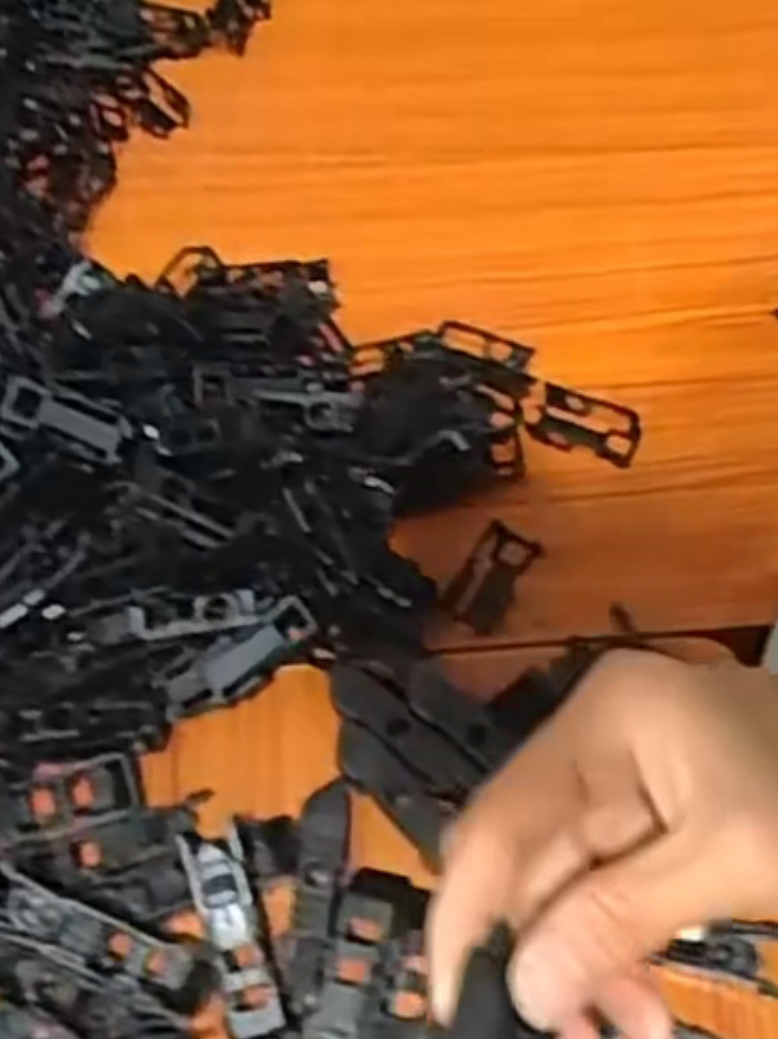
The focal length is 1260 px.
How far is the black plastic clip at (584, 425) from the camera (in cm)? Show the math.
Endpoints: (529, 407), (641, 443)
Physical size ≈ 4.3 cm
Size in pixels = √((641 - 529)² + (443 - 407)²) = 118 px
Depth = focal length · physical size / size in pixels = 1260 · 4.3 / 118 = 45.9 cm
